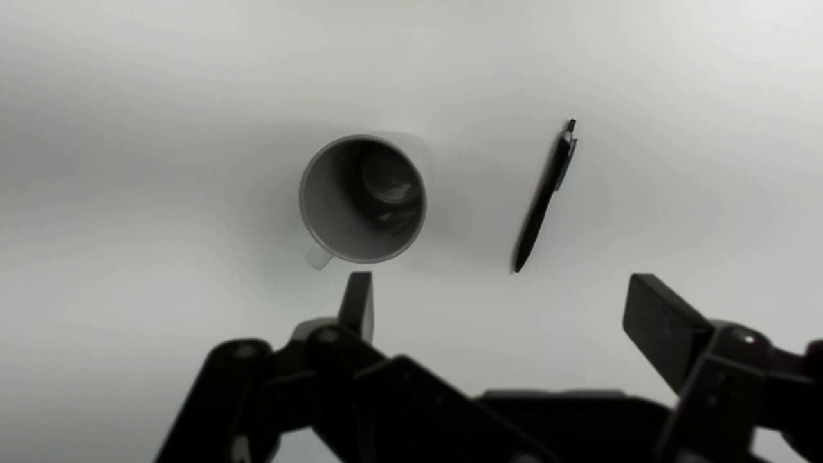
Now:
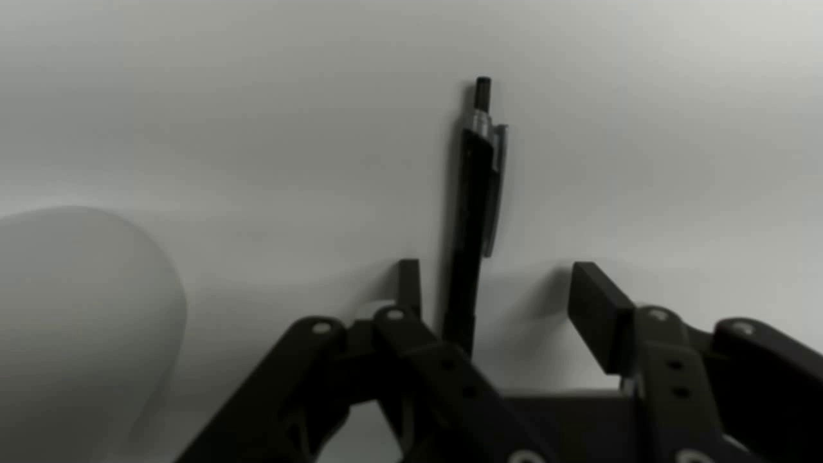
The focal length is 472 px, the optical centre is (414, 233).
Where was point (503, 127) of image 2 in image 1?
[576, 140]
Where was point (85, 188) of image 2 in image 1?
[414, 128]
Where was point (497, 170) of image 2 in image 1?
[569, 156]
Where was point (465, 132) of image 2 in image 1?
[561, 139]
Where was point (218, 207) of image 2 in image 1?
[457, 146]
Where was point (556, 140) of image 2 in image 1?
[596, 150]
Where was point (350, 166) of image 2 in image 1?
[511, 142]
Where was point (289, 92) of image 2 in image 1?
[497, 109]
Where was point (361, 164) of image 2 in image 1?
[516, 142]
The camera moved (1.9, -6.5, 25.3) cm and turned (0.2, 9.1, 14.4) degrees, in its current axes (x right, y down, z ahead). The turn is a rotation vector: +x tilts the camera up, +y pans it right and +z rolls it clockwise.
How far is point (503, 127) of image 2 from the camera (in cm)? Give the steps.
In image 1: (576, 140)
Lens distortion: small
With the camera's turn undone = (576, 140) rotated by (-0.2, -9.1, -14.4) degrees = (470, 118)
Parallax in x = 470 - 503 = -33 px
Pixels from centre = 470 - 414 = 56 px
Depth = (focal length * move right - pixels from centre * move ahead) / parallax = (472 * 1.9 - 56 * 25.3) / (-33) = (896.8 - 1416.8) / (-33) = -520 / (-33) = 15.8 cm
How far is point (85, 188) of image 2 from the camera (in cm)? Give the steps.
In image 1: (414, 128)
Lens distortion: small
With the camera's turn undone = (414, 128) rotated by (-0.2, -9.1, -14.4) degrees = (313, 141)
Parallax in x = 313 - 85 = 228 px
Pixels from centre = 313 - 414 = -101 px
Depth = (focal length * move right - pixels from centre * move ahead) / parallax = (472 * 1.9 - (-101) * 25.3) / 228 = (896.8 - (-2555.3)) / 228 = 3452.1 / 228 = 15.1 cm
